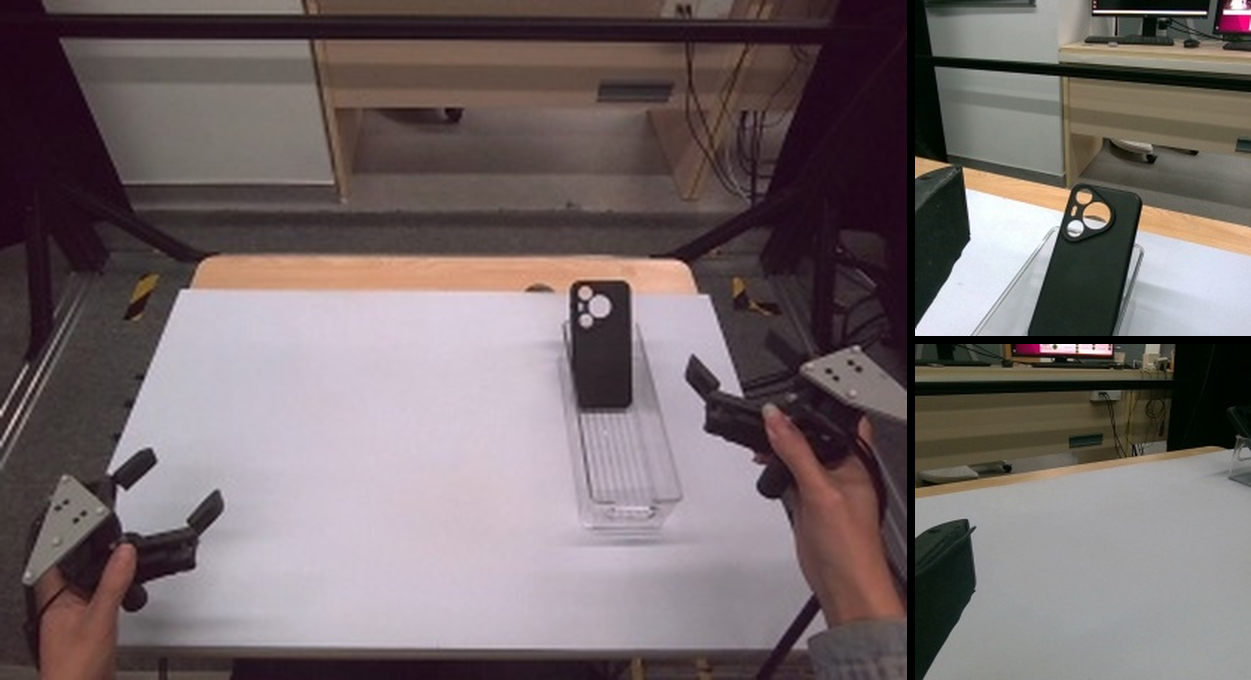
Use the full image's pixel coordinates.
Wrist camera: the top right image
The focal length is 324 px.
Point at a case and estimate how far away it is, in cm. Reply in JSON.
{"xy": [1085, 265], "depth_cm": 31.1}
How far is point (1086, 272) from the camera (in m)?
0.307
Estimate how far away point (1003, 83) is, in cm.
165.8
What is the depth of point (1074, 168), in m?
1.836
